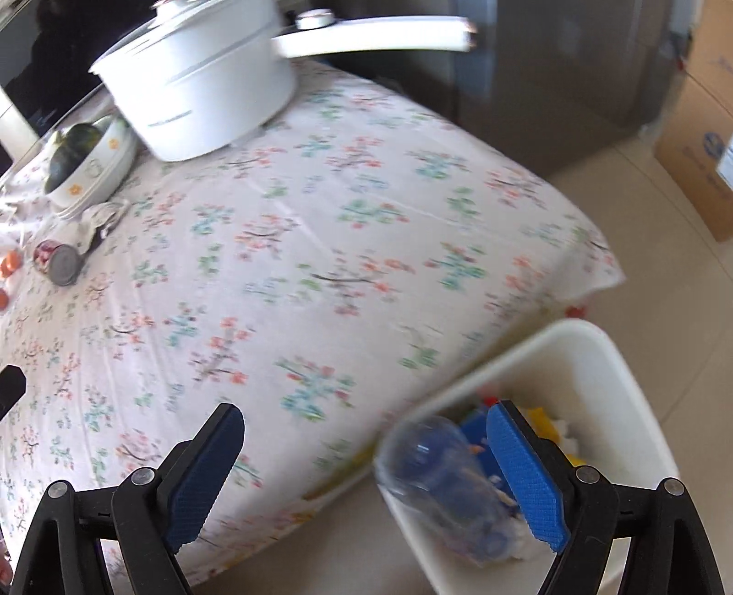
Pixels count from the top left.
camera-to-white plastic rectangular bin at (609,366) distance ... 22 cm
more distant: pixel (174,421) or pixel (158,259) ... pixel (158,259)
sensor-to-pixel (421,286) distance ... 22 cm
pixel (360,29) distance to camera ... 24 cm
